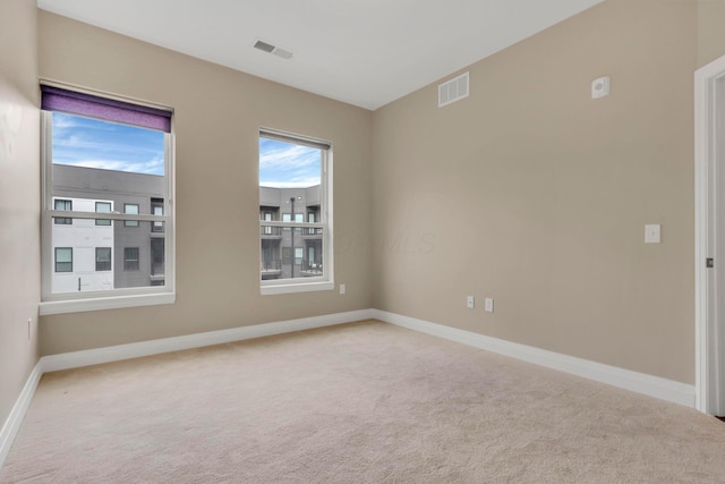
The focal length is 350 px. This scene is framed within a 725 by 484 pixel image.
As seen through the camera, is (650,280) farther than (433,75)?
No

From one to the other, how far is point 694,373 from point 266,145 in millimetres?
4202

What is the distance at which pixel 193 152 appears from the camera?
3475 mm

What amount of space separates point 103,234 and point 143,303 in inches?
27.9

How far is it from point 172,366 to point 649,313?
144 inches

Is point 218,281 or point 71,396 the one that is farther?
point 218,281

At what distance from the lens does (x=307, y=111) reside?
4.28m

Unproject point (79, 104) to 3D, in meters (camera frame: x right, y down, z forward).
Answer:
(-2.41, -1.17, 3.02)

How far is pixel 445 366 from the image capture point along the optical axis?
9.76 ft

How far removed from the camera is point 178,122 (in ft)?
11.1

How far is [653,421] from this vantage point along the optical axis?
206cm

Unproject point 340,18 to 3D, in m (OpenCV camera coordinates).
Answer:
(-0.18, -1.84, 2.92)

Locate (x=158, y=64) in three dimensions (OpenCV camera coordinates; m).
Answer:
(-1.91, -1.66, 3.30)

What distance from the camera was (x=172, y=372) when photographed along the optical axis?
2.83 m

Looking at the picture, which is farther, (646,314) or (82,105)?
(82,105)

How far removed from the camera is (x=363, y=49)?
3.38 m

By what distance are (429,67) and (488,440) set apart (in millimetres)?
3429

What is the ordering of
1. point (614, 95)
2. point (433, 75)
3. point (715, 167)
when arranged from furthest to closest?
point (433, 75) → point (614, 95) → point (715, 167)

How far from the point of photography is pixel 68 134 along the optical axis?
3039mm

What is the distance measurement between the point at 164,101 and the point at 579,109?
3.63m

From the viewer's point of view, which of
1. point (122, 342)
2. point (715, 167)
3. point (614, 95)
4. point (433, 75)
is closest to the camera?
point (715, 167)

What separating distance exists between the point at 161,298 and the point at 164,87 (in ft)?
6.49

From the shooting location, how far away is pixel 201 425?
6.58 ft
